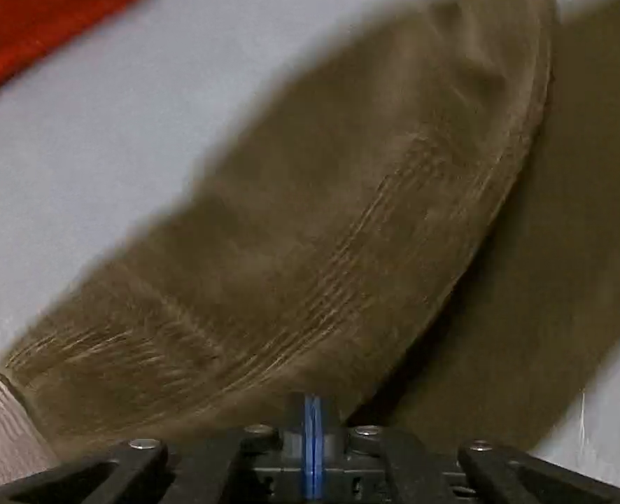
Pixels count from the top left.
the point at (115, 101) depth from viewpoint (inches) = 22.5
depth reading for the point at (30, 274) (inches) = 15.3
sensor-to-point at (205, 92) distance (inches) = 20.6
depth of the point at (145, 164) (inches) = 17.8
the point at (546, 263) observed depth (inches) = 10.7
